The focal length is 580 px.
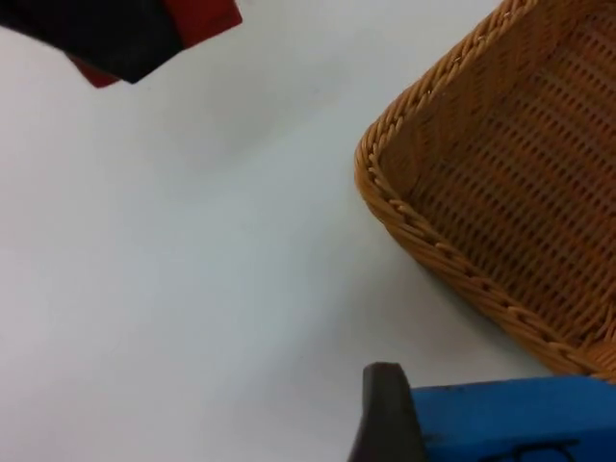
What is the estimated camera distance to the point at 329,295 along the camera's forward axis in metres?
0.34

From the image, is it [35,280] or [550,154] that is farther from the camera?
[550,154]

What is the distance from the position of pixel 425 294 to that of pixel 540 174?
105 mm

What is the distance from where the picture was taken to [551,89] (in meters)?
0.39

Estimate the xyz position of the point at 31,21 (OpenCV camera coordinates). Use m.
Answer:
(-0.066, -0.054, 0.141)

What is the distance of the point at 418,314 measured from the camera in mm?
340

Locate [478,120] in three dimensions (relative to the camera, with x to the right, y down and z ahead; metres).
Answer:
(0.108, -0.080, 0.372)

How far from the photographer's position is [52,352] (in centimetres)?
31.9

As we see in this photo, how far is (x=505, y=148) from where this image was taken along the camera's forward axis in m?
0.37

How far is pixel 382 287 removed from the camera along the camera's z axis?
344mm

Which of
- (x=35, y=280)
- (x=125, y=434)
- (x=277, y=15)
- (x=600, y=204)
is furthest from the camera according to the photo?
(x=277, y=15)

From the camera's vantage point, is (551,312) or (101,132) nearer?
(551,312)

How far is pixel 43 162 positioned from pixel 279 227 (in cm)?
14.7

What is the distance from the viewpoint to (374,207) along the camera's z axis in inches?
11.50

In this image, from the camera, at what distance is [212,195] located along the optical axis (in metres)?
0.36

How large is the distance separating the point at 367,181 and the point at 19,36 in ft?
0.85

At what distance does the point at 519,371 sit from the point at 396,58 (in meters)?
0.22
